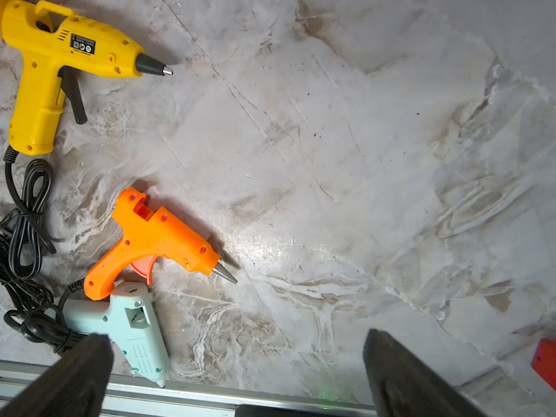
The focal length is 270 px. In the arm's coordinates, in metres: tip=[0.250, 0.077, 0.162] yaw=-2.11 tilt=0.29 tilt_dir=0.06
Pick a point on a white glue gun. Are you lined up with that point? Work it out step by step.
White glue gun: at (122, 318)
Going straight down, the gripper lands at: (268, 213)
Error right in the image ≈ -0.136 m
Error up in the image ≈ -0.100 m
Image right, in the arm's axes = (cos(yaw), sin(yaw)) = (cos(-2.11), sin(-2.11)) = (-0.513, -0.858)
Image up, in the arm's axes = (-sin(yaw), cos(yaw)) = (0.858, -0.513)
Move = error right × image right + error up × image up = -0.136 × (-0.513, -0.858) + (-0.100) × (0.858, -0.513) = (-0.016, 0.168) m
Target = tip + move = (0.250, 0.077) + (-0.016, 0.168) = (0.234, 0.245) m
Distance to move = √((-0.016)² + 0.168²) = 0.169 m
Lined up (within 0.02 m)? 0.169 ≥ 0.02, so no
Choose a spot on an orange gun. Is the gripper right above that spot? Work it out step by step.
Orange gun: at (157, 236)
Going straight down, the gripper lands at: (268, 213)
Error right in the image ≈ -0.095 m
Error up in the image ≈ -0.018 m
Image right, in the arm's axes = (cos(yaw), sin(yaw)) = (cos(-2.11), sin(-2.11)) = (-0.513, -0.858)
Image up, in the arm's axes = (-sin(yaw), cos(yaw)) = (0.858, -0.513)
Move = error right × image right + error up × image up = -0.095 × (-0.513, -0.858) + (-0.018) × (0.858, -0.513) = (0.033, 0.091) m
Target = tip + move = (0.250, 0.077) + (0.033, 0.091) = (0.283, 0.168) m
Distance to move = √(0.033² + 0.091²) = 0.097 m
Lined up (within 0.02 m)? 0.097 ≥ 0.02, so no
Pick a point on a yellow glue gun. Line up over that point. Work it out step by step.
Yellow glue gun: at (85, 45)
Going straight down, the gripper lands at: (268, 213)
Error right in the image ≈ -0.138 m
Error up in the image ≈ 0.123 m
Image right, in the arm's axes = (cos(yaw), sin(yaw)) = (cos(-2.11), sin(-2.11)) = (-0.513, -0.858)
Image up, in the arm's axes = (-sin(yaw), cos(yaw)) = (0.858, -0.513)
Move = error right × image right + error up × image up = -0.138 × (-0.513, -0.858) + 0.123 × (0.858, -0.513) = (0.176, 0.055) m
Target = tip + move = (0.250, 0.077) + (0.176, 0.055) = (0.426, 0.132) m
Distance to move = √(0.176² + 0.055²) = 0.184 m
Lined up already (within 0.02 m)? 0.184 ≥ 0.02, so no
